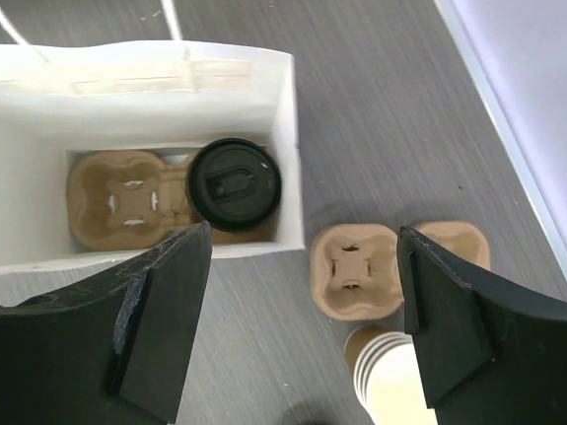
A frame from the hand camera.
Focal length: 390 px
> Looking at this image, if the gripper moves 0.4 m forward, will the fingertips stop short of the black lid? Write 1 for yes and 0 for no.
0
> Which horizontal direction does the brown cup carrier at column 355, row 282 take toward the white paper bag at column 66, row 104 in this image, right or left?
left
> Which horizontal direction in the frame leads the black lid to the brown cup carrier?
right
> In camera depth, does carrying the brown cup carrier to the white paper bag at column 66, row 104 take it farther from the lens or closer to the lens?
closer
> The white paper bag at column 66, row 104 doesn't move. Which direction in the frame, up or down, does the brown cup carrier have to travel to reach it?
up
